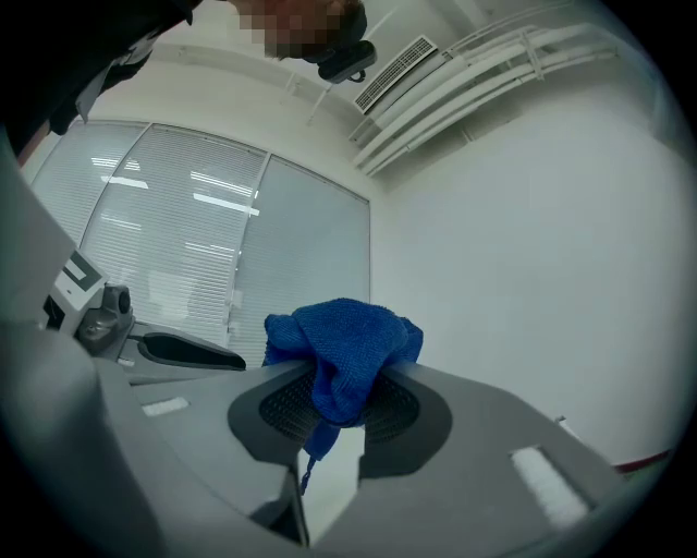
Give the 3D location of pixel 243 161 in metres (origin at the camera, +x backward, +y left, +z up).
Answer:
(-1.015, 0.840, 0.915)

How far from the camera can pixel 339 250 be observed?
1.348 m

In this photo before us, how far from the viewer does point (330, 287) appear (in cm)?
121.8

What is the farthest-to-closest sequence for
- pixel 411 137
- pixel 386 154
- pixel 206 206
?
1. pixel 386 154
2. pixel 411 137
3. pixel 206 206

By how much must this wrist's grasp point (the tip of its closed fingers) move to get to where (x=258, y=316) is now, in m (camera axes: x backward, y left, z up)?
(-0.780, 0.528, -0.180)

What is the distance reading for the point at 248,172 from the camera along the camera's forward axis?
3.373 feet

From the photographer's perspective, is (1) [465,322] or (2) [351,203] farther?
(2) [351,203]

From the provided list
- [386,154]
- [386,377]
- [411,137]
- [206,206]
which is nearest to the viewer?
[386,377]

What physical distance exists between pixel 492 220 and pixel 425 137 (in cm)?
108.7

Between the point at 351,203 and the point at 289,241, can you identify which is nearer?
the point at 289,241

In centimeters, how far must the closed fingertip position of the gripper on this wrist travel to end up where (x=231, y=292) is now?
99.1

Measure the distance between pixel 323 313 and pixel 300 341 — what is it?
24 millimetres

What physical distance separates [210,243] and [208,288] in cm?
27.2

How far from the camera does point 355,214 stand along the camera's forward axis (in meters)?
1.562

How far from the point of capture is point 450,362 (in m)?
0.873

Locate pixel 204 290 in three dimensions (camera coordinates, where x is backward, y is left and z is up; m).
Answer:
(-0.741, 0.808, -0.075)

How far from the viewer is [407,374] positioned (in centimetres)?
7.4

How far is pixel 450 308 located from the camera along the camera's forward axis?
0.961 metres

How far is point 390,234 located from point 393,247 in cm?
15.4

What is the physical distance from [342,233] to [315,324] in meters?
1.379

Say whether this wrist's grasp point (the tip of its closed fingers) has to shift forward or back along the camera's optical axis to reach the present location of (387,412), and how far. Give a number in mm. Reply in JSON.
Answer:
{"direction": "back", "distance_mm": 32}

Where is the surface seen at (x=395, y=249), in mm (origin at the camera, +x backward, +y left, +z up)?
(-1411, -411, 248)

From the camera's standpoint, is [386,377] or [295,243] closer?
[386,377]

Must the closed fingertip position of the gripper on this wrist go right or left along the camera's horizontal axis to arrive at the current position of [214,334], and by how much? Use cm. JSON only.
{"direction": "left", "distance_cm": 73.0}

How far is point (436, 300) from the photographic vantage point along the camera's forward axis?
1046 millimetres

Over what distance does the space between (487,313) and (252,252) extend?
1.482 meters

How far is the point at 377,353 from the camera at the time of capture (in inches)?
3.34
